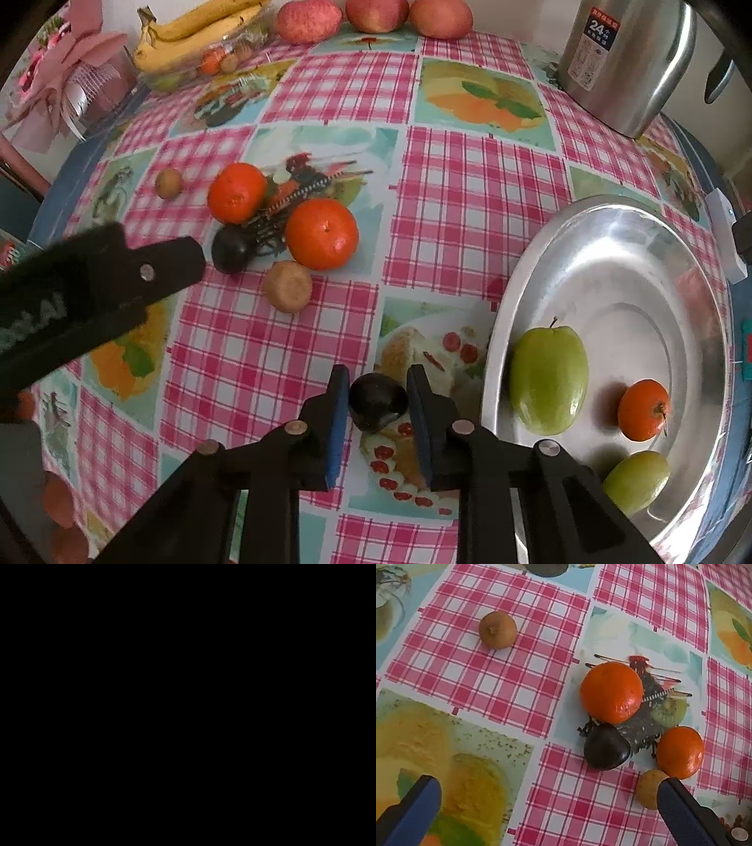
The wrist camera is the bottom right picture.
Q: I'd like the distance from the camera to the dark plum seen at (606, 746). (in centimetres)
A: Roughly 15.0 centimetres.
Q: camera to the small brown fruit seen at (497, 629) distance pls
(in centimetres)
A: Roughly 15.9 centimetres.
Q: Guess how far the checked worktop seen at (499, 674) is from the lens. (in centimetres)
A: Roughly 17.3 centimetres.
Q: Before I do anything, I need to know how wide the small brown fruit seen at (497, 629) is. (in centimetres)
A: Roughly 2.6 centimetres.
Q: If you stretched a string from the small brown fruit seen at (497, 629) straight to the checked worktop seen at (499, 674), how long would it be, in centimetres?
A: Roughly 3.1 centimetres.
